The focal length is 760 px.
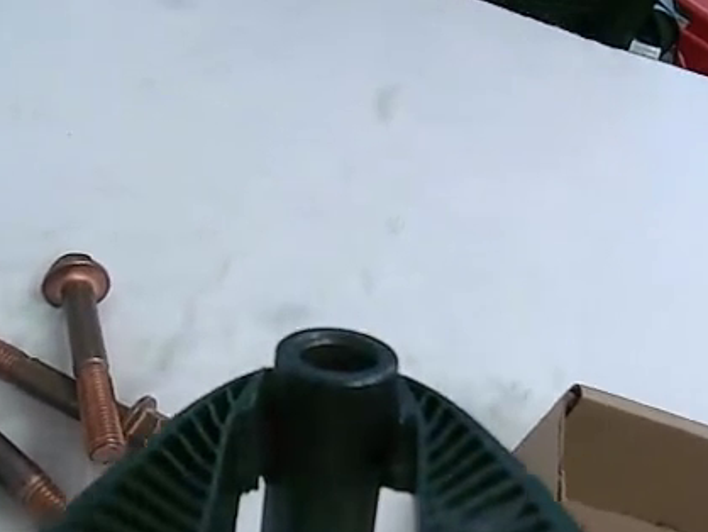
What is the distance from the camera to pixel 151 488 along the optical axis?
0.328 ft

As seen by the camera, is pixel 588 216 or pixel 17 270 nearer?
pixel 17 270

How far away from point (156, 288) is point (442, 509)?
195mm

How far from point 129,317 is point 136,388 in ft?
0.093

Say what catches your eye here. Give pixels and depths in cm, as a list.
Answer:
- black sleeve (334, 446): 11.9 cm

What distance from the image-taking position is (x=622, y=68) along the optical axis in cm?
47.8

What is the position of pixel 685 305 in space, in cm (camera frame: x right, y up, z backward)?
(14.9, -1.8, -34.5)

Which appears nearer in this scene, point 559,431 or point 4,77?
point 559,431

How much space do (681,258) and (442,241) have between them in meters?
0.126

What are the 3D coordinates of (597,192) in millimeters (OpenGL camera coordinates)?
(122, 37, -386)

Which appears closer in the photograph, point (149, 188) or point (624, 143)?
point (149, 188)

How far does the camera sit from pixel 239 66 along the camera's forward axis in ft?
1.238

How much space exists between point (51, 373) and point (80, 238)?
0.068 meters

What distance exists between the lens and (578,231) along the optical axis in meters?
0.360

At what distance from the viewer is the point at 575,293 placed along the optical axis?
0.330 metres

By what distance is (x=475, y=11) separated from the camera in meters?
0.477

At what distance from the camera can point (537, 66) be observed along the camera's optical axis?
0.453 meters

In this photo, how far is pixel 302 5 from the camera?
0.431 m
